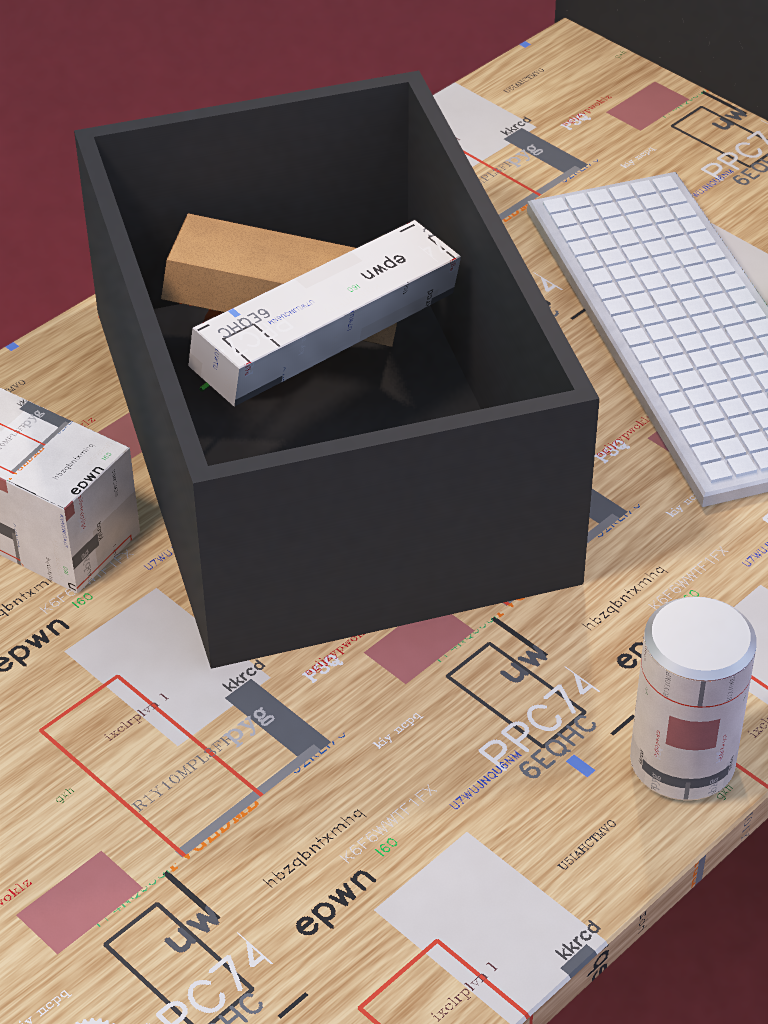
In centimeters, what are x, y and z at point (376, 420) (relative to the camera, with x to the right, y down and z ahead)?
(-0.5, -6.7, 158.1)

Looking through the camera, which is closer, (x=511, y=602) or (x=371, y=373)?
(x=511, y=602)

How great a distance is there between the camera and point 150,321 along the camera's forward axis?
140.3 cm

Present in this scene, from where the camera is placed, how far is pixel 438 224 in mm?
1596

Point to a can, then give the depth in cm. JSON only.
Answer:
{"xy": [691, 697], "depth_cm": 126.4}

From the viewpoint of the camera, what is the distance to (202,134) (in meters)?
1.57

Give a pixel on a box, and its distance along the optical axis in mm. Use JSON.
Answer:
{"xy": [322, 312], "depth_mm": 1452}

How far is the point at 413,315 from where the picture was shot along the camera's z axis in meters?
1.67

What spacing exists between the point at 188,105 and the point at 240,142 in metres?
1.58

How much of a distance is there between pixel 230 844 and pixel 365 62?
2.08 m

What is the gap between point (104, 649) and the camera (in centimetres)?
142.9

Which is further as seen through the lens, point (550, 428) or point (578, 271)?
point (578, 271)

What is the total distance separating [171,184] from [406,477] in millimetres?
375

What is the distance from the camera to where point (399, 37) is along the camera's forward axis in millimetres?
3254

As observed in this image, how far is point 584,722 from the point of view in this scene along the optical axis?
54.44 inches

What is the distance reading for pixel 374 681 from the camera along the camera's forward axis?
4.620 feet

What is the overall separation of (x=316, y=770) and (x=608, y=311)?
0.48m

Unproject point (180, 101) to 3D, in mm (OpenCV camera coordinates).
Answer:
(-296, -597, 3139)
